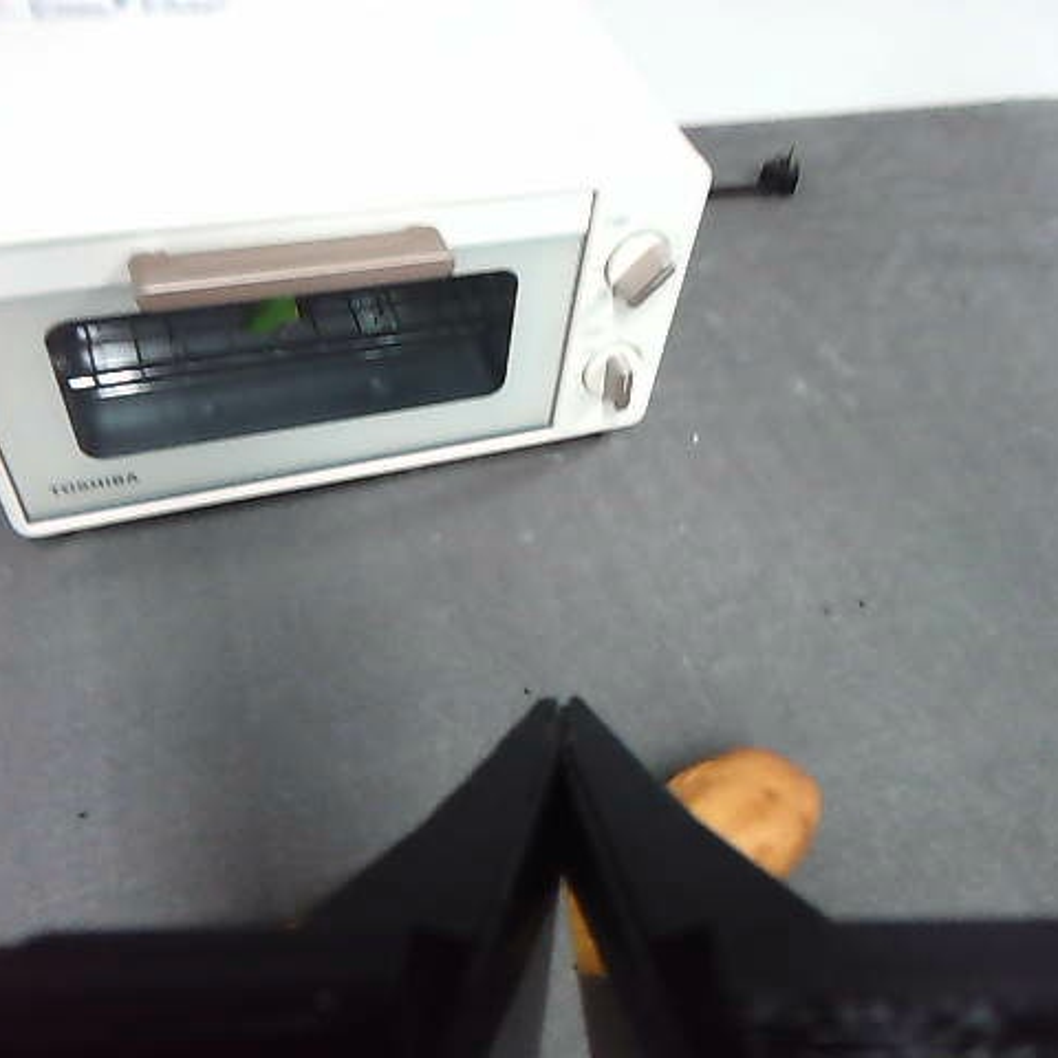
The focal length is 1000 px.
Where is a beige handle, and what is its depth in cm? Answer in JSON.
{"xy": [217, 276], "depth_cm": 41.5}
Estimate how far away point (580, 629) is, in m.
0.57
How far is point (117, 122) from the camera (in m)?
0.45
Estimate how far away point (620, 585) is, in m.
0.59
